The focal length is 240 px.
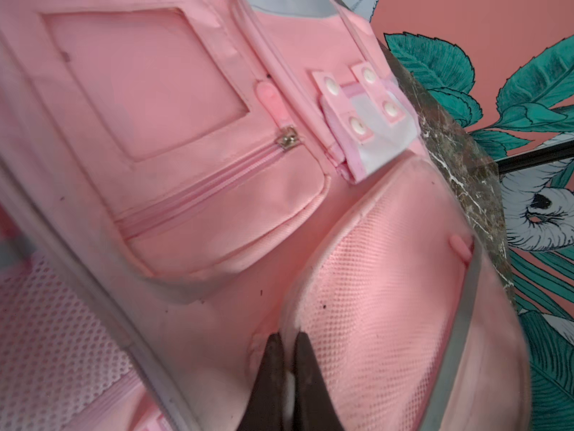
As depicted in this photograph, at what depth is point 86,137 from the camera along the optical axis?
0.299 ft

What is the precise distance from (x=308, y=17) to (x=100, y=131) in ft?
0.576

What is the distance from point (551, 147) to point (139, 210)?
923mm

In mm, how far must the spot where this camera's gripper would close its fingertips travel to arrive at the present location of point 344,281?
40

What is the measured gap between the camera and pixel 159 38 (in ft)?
0.392

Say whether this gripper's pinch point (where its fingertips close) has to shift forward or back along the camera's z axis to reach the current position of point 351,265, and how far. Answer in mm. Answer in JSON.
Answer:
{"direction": "forward", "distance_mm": 25}

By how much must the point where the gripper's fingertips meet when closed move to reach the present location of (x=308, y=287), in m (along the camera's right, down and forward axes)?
(0.010, -0.020, 0.006)

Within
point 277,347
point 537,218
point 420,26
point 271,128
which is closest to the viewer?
point 277,347

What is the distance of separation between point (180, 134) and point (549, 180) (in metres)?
0.893

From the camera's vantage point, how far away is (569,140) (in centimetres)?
59.3

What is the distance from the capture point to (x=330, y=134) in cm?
15.0

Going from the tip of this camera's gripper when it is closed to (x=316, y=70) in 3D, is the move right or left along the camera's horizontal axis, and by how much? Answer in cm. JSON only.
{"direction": "right", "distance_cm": 2.1}

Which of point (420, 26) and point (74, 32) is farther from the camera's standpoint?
point (420, 26)

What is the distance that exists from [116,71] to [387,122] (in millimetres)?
169

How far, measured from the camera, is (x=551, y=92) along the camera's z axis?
1.595ft

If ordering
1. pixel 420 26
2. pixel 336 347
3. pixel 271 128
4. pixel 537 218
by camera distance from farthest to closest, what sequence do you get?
pixel 537 218 → pixel 420 26 → pixel 271 128 → pixel 336 347

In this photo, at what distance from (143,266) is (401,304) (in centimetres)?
13.1

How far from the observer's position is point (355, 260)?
0.123m

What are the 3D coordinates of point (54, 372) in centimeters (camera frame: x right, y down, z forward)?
(-9.8, 6.2, 10.3)

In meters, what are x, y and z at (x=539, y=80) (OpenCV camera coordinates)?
(0.497, -0.247, 0.467)

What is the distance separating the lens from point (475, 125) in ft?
1.938

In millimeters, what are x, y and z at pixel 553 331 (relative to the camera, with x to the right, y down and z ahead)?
(602, 244, 552)

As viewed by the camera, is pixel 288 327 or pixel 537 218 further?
pixel 537 218

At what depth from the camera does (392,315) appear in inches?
5.21

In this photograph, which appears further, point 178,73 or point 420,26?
point 420,26

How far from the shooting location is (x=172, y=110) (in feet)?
0.364

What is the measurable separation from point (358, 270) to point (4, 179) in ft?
0.468
